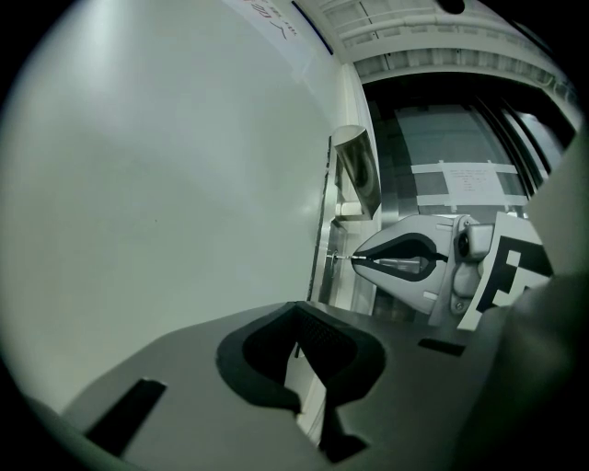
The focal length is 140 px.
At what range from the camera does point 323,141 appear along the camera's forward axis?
0.617 feet

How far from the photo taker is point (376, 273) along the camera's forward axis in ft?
0.438

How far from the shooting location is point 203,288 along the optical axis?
2.72 inches

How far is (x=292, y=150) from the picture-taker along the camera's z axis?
0.428 ft

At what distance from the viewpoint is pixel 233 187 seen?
0.084m

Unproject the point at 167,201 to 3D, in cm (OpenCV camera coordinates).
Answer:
(-6.3, -1.7, 5.4)

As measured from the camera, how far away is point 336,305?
0.679 feet

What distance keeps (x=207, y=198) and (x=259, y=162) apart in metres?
0.051

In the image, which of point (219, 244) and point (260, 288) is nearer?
point (219, 244)

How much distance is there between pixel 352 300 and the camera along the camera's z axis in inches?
8.30

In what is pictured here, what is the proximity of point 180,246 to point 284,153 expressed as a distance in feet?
0.382

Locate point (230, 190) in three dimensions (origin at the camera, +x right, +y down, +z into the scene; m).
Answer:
(-0.041, -0.028, 0.083)

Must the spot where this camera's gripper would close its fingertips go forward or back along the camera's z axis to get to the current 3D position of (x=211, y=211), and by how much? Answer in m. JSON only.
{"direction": "back", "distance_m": 0.037}

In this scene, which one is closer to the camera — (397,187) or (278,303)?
(278,303)

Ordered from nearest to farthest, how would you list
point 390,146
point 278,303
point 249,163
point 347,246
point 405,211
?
point 249,163, point 278,303, point 347,246, point 405,211, point 390,146

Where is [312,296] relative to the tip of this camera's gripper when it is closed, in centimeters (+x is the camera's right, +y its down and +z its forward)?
(1.3, 2.2, 5.0)

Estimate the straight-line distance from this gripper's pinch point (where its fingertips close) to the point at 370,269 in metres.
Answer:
0.082

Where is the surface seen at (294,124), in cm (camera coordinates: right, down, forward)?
(0.0, -12.5, 13.3)

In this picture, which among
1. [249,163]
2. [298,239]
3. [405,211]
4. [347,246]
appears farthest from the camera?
[405,211]

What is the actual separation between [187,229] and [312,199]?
0.438ft

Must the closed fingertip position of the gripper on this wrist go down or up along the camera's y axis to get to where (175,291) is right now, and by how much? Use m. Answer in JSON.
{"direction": "up", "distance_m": 0.024}

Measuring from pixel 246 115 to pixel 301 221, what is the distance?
10.9 centimetres

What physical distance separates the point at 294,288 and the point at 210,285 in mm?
85

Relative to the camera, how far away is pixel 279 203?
11.9 cm

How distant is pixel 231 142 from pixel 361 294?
0.286 metres

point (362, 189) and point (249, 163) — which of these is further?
point (362, 189)

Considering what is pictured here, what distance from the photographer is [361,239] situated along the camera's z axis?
23.4cm
